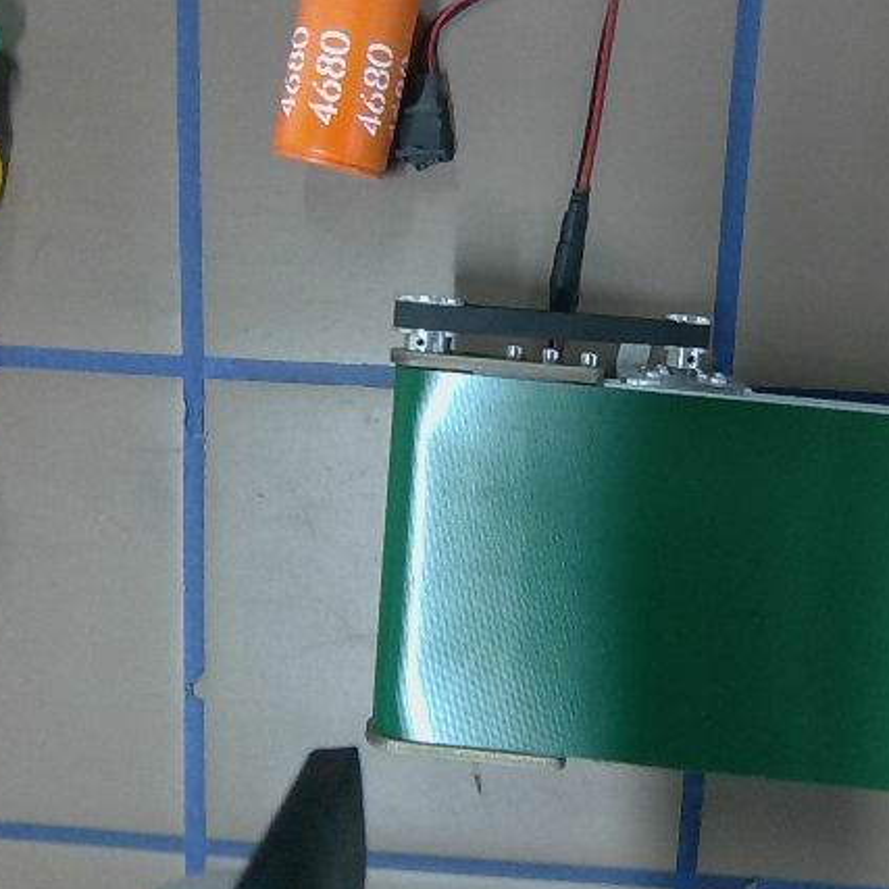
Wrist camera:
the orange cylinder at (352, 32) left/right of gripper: Left.
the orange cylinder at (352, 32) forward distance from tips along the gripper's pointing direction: 24 centimeters.
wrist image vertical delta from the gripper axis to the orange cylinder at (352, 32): Up: 18 centimeters.
